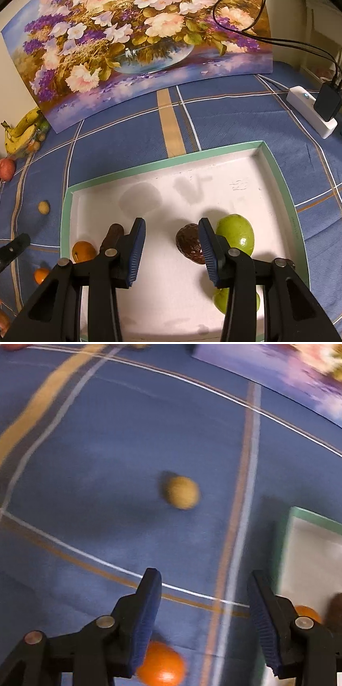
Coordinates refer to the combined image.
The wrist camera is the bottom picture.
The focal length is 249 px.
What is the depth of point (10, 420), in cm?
18.4
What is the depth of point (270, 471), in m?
0.250
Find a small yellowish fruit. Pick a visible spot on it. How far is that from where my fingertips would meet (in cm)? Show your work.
Where the fingertips would meet: pixel (200, 573), depth ≈ 13.1 cm
Small yellowish fruit: pixel (182, 491), depth ≈ 19.2 cm
Forward = object depth − fingertip depth = 19.2 − 13.1 = 6.1 cm
Right of the fingertips ≈ -1.4 cm
Down from the fingertips ≈ -4.8 cm
Straight-line distance = √(forward² + right² + down²) = √(6.1² + (-1.4)² + (-4.8)²) = 7.9 cm
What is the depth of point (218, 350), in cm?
28.8
